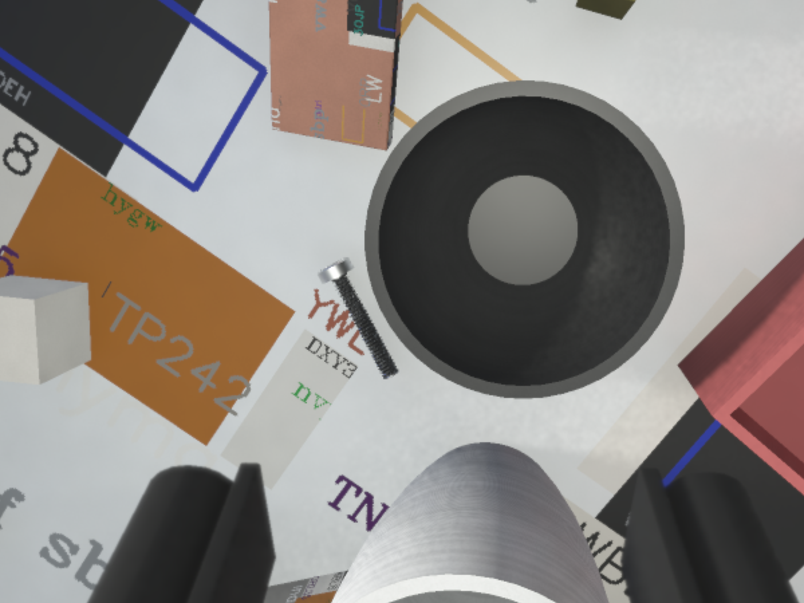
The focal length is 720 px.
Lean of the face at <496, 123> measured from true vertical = 29°
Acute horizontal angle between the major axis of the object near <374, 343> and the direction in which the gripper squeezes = 62°
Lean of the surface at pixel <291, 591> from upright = 0°
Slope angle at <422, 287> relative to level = 61°
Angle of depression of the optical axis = 74°
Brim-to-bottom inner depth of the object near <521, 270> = 51 mm
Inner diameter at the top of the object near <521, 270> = 102 mm
